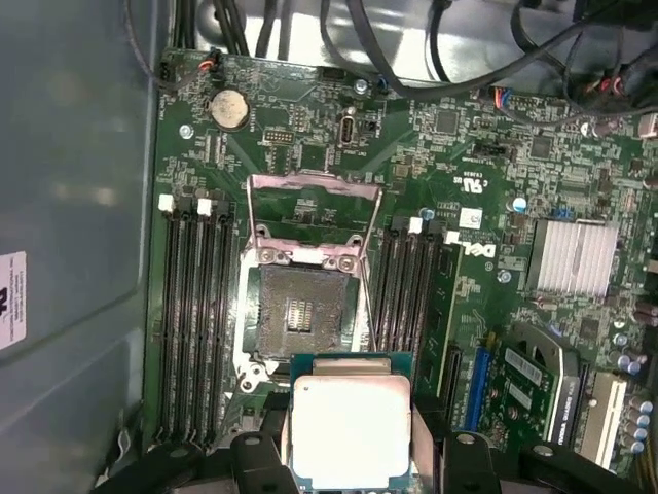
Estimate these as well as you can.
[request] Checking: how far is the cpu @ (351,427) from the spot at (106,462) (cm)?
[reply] 16.1
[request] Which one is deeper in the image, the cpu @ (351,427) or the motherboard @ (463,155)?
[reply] motherboard
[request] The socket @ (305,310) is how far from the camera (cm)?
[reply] 24.3
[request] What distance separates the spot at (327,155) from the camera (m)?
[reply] 0.235
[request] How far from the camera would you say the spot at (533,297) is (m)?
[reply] 0.252
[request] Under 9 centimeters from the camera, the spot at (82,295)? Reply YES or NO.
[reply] NO
